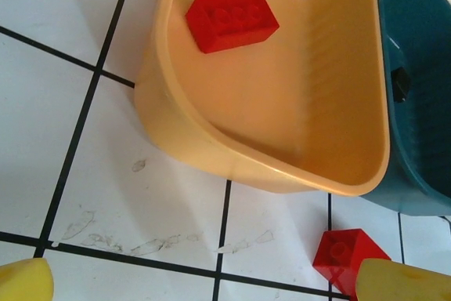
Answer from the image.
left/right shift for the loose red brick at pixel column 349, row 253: Right: 100 mm.
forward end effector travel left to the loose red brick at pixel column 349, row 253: 91 mm.
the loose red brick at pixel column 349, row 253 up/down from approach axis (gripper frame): Down: 77 mm.
